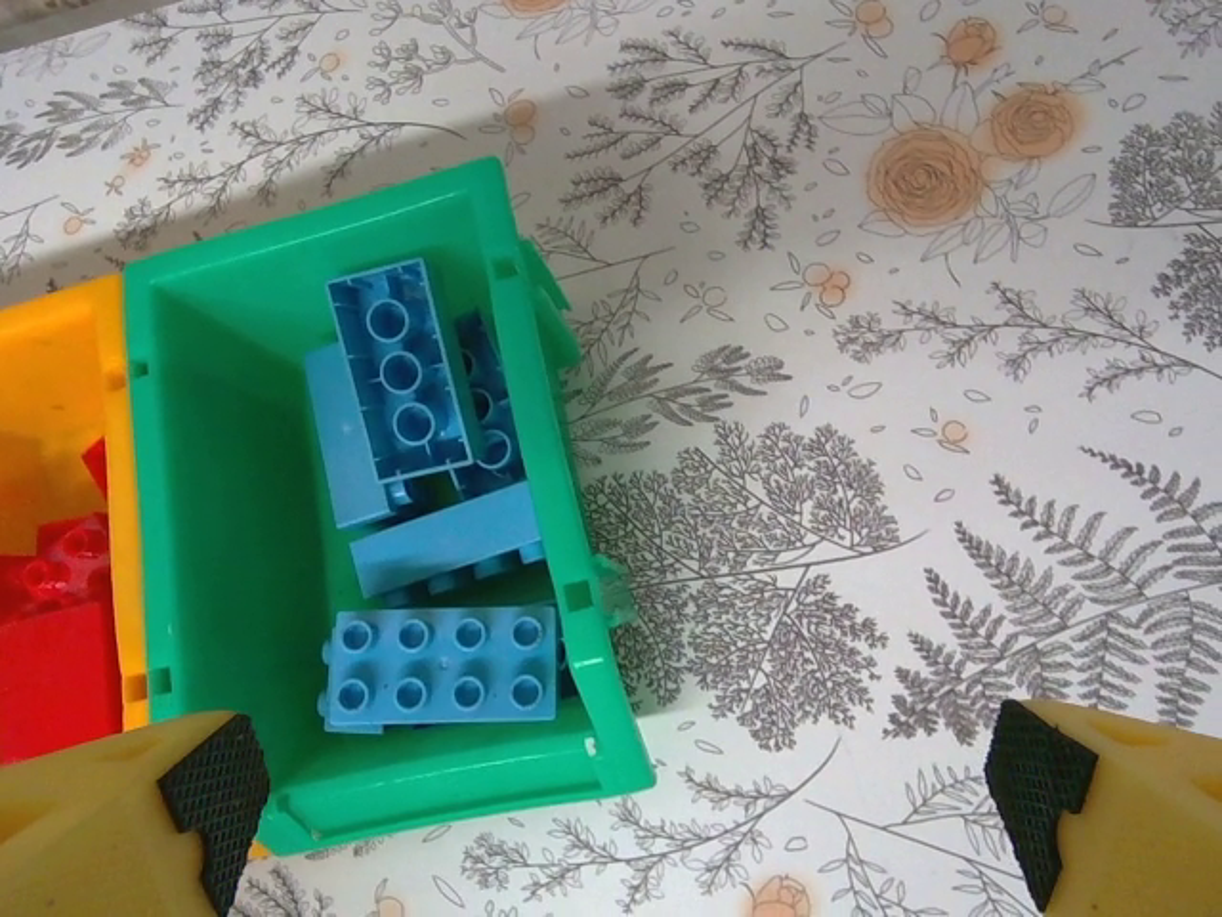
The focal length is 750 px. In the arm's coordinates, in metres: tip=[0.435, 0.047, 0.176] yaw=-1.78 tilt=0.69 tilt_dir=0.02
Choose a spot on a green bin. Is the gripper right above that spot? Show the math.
Green bin: at (308, 258)
Going straight down, the gripper lands at: (710, 673)
Gap right in the image ≈ -0.107 m
Gap up in the image ≈ 0.122 m
Image right, in the arm's axes = (cos(yaw), sin(yaw)) = (cos(-1.78), sin(-1.78)) = (-0.208, -0.978)
Image up, in the arm's axes = (-sin(yaw), cos(yaw)) = (0.978, -0.208)
Move = gap right × image right + gap up × image up = -0.107 × (-0.208, -0.978) + 0.122 × (0.978, -0.208) = (0.142, 0.079) m
Target = tip + move = (0.435, 0.047) + (0.142, 0.079) = (0.577, 0.126) m
Distance to move = √(0.142² + 0.079²) = 0.162 m
Lined up (within 0.02 m)? 0.162 ≥ 0.02, so no
